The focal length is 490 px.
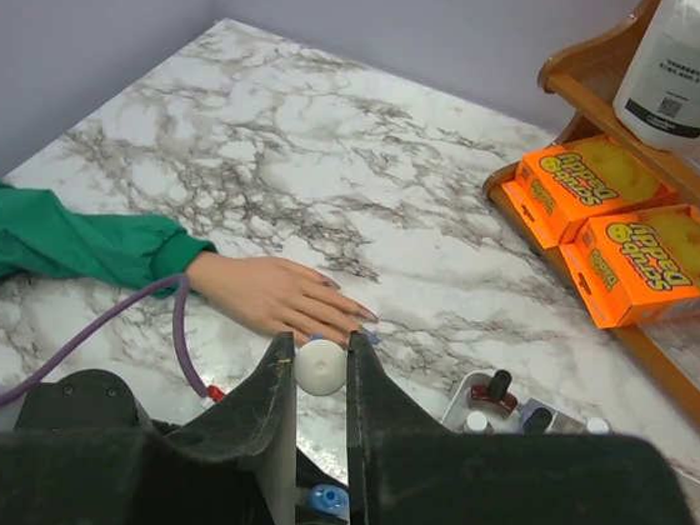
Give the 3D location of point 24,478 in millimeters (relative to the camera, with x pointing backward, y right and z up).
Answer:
(-36, -25, -16)

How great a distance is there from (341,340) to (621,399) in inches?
10.58

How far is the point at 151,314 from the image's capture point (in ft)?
1.776

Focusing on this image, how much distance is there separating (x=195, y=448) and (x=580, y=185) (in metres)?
0.530

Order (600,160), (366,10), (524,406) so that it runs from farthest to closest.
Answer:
1. (366,10)
2. (600,160)
3. (524,406)

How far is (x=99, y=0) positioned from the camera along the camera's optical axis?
2.422 feet

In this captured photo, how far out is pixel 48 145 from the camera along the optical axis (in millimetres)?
728

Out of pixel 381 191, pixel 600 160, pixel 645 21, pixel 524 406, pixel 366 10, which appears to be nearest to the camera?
pixel 524 406

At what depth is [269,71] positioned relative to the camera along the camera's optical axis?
78.9cm

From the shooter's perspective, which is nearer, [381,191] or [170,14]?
[381,191]

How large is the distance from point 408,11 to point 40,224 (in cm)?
54.2

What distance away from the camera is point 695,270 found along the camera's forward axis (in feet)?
1.495

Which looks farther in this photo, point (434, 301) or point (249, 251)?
point (249, 251)

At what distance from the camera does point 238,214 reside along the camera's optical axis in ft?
2.028

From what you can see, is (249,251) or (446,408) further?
(249,251)

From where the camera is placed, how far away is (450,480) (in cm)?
3.6

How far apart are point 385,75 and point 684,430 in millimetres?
599

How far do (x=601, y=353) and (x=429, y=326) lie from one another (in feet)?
0.555

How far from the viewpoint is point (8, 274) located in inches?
23.23

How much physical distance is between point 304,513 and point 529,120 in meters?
0.576

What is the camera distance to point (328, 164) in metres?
0.658

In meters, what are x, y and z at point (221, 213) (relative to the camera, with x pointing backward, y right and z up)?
(-0.621, -0.162, 0.062)

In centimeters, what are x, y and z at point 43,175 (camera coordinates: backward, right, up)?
(-68.9, -43.5, 12.3)
